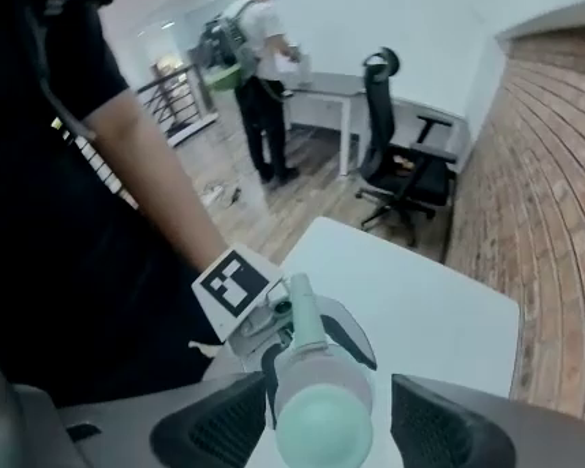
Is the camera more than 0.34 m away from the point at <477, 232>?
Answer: yes
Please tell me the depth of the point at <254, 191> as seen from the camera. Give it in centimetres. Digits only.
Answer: 195.1
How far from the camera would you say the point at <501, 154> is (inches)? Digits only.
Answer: 29.8
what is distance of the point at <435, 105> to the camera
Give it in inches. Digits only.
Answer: 48.7
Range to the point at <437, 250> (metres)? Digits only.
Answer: 1.240
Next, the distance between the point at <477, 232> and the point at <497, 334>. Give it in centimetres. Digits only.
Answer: 70.7
